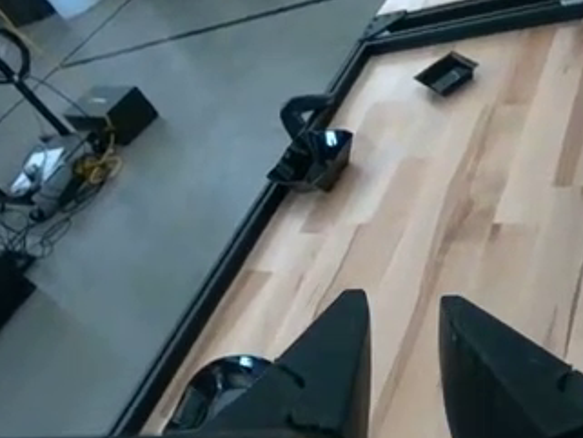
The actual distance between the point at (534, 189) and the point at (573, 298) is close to 0.13 meters.
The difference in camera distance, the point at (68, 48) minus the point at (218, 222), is 2.82 meters.
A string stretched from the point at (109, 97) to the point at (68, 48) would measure 2.10 meters.
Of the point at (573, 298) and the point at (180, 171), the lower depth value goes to the point at (573, 298).
